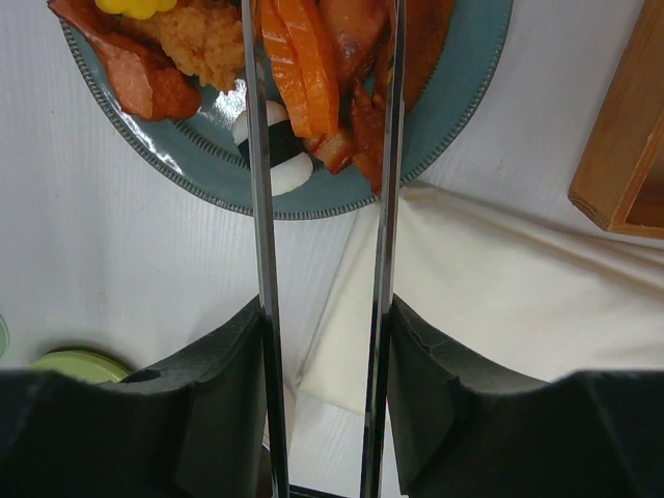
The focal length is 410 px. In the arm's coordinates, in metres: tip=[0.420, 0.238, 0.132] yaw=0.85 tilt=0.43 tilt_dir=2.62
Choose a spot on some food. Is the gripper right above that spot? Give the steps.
Food: at (292, 170)
Going straight down, the gripper lands at: (343, 202)
Error right in the picture ~ -0.026 m
Error up in the picture ~ 0.024 m
Picture right, in the arm's axes = (cos(yaw), sin(yaw)) = (cos(0.85), sin(0.85)) = (0.660, 0.751)
Picture up, in the arm's axes = (-sin(yaw), cos(yaw)) = (-0.751, 0.660)
Move = error right * picture right + error up * picture up = -0.026 * (0.660, 0.751) + 0.024 * (-0.751, 0.660) = (-0.035, -0.004) m
Target = tip + move = (0.420, 0.238) + (-0.035, -0.004) = (0.385, 0.234) m
Length of the move = sqrt((-0.035)**2 + (-0.004)**2) = 0.035 m
Lined up (within 0.02 m)? 0.035 >= 0.02, so no
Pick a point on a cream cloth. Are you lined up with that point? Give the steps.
Cream cloth: at (552, 303)
Going straight down, the gripper lands at: (343, 202)
Error right in the picture ~ 0.134 m
Error up in the picture ~ -0.061 m
Picture right, in the arm's axes = (cos(yaw), sin(yaw)) = (cos(0.85), sin(0.85)) = (0.660, 0.751)
Picture up, in the arm's axes = (-sin(yaw), cos(yaw)) = (-0.751, 0.660)
Move = error right * picture right + error up * picture up = 0.134 * (0.660, 0.751) + (-0.061) * (-0.751, 0.660) = (0.134, 0.060) m
Target = tip + move = (0.420, 0.238) + (0.134, 0.060) = (0.554, 0.298) m
Length of the move = sqrt(0.134**2 + 0.060**2) = 0.147 m
Lined up (within 0.02 m)? 0.147 >= 0.02, so no
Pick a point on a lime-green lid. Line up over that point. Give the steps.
Lime-green lid: at (90, 367)
Going straight down, the gripper lands at: (343, 202)
Error right in the picture ~ -0.209 m
Error up in the picture ~ -0.157 m
Picture right, in the arm's axes = (cos(yaw), sin(yaw)) = (cos(0.85), sin(0.85)) = (0.660, 0.751)
Picture up, in the arm's axes = (-sin(yaw), cos(yaw)) = (-0.751, 0.660)
Move = error right * picture right + error up * picture up = -0.209 * (0.660, 0.751) + (-0.157) * (-0.751, 0.660) = (-0.020, -0.261) m
Target = tip + move = (0.420, 0.238) + (-0.020, -0.261) = (0.400, -0.023) m
Length of the move = sqrt((-0.020)**2 + (-0.261)**2) = 0.262 m
Lined up to begin with (within 0.02 m)? 0.262 >= 0.02, so no
